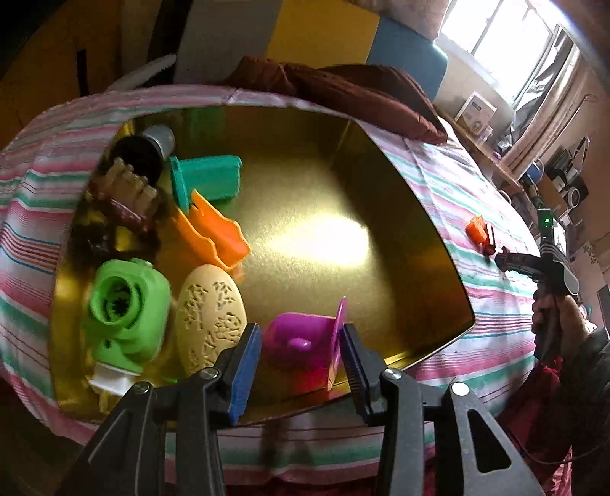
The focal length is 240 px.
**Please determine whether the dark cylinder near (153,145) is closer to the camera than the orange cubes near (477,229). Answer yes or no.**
yes

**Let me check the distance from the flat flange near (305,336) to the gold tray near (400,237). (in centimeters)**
14.7 cm

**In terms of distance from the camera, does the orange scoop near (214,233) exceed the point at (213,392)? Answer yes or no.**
yes

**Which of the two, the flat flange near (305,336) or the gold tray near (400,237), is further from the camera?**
the gold tray

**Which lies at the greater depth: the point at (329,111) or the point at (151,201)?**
the point at (329,111)

